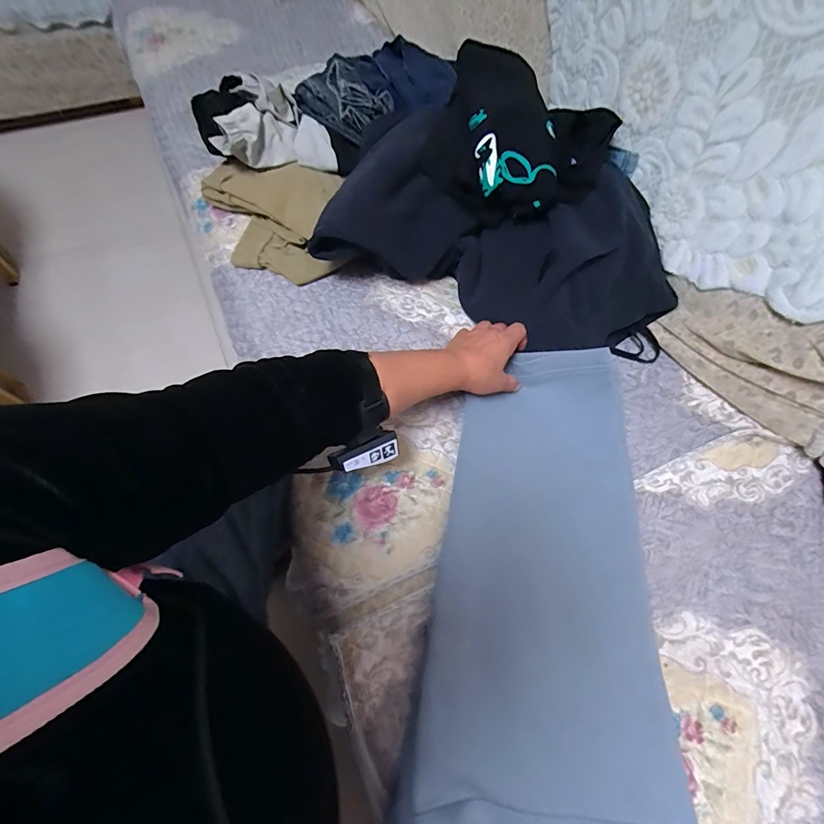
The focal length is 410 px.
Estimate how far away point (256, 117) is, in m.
0.567
